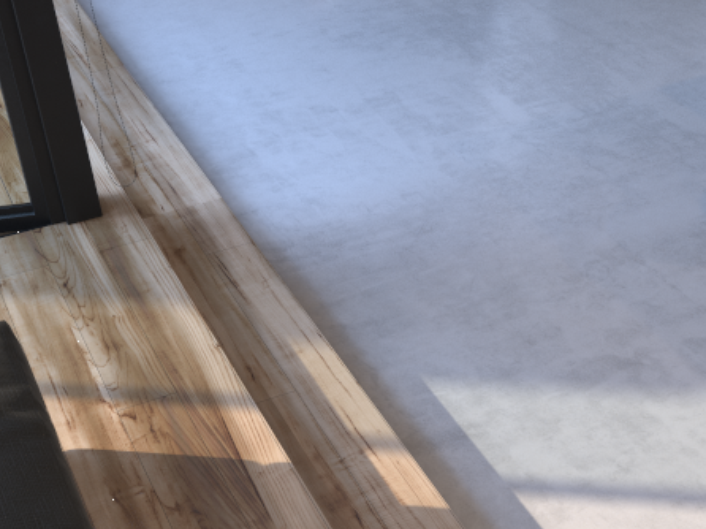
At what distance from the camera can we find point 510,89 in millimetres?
5093

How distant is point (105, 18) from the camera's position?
6068mm

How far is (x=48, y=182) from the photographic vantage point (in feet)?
13.3

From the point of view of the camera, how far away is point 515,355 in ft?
12.0

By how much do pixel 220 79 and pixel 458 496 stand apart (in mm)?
2617

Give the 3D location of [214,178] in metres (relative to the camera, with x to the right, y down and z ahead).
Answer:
(-0.45, -0.28, 4.71)

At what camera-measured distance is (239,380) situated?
132 inches

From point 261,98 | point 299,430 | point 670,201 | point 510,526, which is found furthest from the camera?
point 261,98

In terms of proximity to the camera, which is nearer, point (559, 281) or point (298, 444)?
point (298, 444)

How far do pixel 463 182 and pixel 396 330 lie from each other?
851 mm

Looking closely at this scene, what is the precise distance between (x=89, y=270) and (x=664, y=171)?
1819 mm

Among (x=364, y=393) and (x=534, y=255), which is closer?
(x=364, y=393)

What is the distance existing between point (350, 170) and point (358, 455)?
1628mm

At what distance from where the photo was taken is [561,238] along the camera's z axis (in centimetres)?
415

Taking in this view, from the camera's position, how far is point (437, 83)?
520 centimetres

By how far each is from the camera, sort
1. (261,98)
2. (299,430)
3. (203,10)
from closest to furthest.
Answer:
(299,430)
(261,98)
(203,10)

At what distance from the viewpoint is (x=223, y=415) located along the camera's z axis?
324cm

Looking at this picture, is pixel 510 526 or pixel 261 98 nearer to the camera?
pixel 510 526

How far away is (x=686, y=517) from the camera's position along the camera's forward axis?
10.0 ft

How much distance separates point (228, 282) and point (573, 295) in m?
0.95

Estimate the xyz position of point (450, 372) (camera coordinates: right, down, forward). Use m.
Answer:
(0.25, 0.28, 3.63)

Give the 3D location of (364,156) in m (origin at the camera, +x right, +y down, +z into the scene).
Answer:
(0.04, -0.36, 4.74)

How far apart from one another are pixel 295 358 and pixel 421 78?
6.40ft
